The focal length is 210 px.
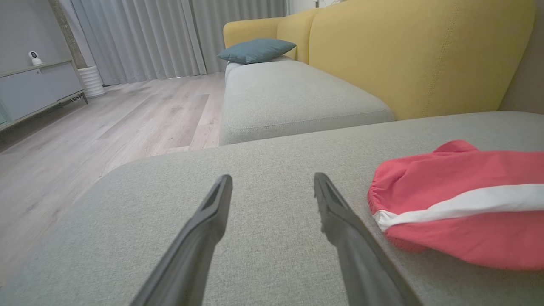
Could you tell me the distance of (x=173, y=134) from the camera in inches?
56.56

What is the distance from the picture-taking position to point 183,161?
1.300ft

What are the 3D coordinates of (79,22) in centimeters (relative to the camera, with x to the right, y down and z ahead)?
(-276.6, -200.5, 278.9)

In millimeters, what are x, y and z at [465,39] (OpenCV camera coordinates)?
(487, -310, 494)

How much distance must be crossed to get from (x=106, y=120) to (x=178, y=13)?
2111 mm

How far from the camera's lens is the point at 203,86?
2.594 metres

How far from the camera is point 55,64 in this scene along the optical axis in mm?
1972

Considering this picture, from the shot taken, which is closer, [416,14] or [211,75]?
[416,14]

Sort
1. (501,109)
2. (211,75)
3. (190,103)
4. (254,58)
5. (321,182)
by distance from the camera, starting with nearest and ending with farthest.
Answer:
(321,182)
(501,109)
(254,58)
(190,103)
(211,75)

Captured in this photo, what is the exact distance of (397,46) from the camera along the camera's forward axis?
0.647 m

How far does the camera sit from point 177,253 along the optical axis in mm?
63

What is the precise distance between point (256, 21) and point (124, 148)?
215.4 cm

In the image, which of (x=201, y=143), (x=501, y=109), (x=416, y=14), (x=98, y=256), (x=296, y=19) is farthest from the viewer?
(x=296, y=19)

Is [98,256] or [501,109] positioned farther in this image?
[501,109]

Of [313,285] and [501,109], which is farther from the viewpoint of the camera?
[501,109]

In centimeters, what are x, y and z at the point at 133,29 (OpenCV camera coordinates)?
(-205.3, -196.6, 296.2)

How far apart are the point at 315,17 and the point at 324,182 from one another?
1.581 meters

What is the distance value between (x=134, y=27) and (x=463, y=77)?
391.8 centimetres

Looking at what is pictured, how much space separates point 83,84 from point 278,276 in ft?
10.678

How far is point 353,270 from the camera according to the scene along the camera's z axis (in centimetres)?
6.5

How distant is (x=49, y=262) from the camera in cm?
23.2

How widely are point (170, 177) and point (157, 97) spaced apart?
2.424 m

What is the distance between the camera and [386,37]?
696 mm
